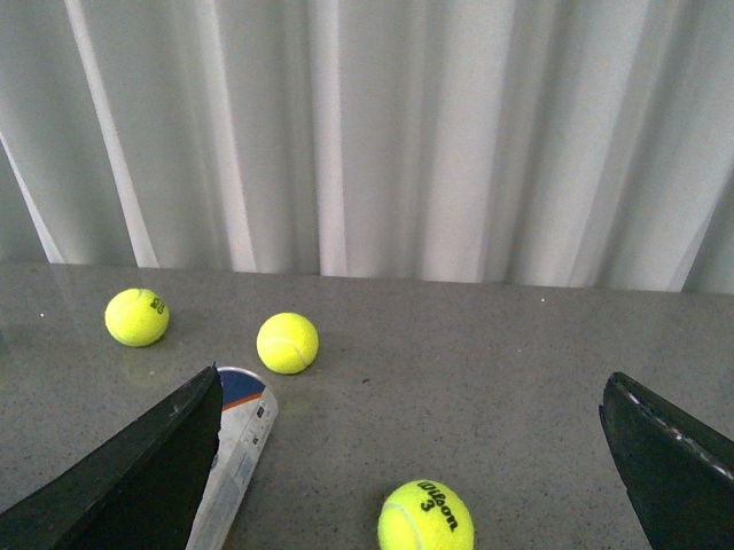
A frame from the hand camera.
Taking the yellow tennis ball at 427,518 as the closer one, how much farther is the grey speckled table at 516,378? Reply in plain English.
Around 0.220 m, I think.

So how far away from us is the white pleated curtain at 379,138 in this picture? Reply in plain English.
The depth is 0.609 m.

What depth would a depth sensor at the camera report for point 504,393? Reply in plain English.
0.496 m from the camera.

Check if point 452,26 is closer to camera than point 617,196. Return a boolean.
True

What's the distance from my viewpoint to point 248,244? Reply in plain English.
0.692 m, roughly.

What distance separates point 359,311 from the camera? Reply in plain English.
I'd say 0.627 m.

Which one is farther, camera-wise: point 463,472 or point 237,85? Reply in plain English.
Probably point 237,85.

